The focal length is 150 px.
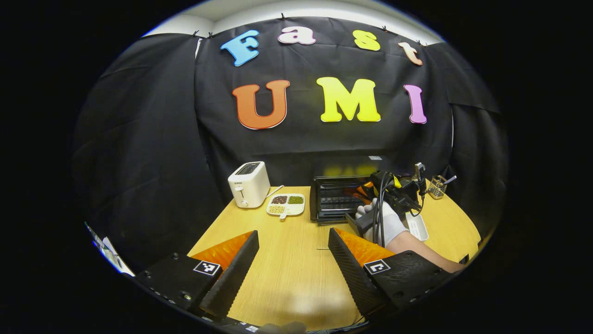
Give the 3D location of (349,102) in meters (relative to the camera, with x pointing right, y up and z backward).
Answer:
(0.271, 0.388, -0.645)

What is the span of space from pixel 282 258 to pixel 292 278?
0.254 feet

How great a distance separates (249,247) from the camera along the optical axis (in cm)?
11.5

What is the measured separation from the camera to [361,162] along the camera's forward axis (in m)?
0.50

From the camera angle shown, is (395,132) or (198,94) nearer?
(198,94)

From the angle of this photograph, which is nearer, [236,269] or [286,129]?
[236,269]

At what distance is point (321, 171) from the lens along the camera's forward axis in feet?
1.46

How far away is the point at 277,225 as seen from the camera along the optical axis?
0.47 m

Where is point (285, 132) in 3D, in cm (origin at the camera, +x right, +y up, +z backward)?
(-5.0, 21.3, -71.1)

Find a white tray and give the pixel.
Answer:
[417,227]

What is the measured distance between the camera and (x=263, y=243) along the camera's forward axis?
1.292 ft

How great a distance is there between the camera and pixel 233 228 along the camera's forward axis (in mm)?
452

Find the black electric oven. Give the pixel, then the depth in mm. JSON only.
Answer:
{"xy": [336, 197], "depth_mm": 529}

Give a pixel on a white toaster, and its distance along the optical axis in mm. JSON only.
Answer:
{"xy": [249, 184], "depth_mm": 513}

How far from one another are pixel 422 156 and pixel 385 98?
486 mm

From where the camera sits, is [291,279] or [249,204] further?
[249,204]

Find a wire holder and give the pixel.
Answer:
(437, 186)

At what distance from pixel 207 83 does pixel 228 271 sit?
87.2cm

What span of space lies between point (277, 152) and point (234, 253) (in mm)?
670

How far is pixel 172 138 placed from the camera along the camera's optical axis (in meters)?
0.47

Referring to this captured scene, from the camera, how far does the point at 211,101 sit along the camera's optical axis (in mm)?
591
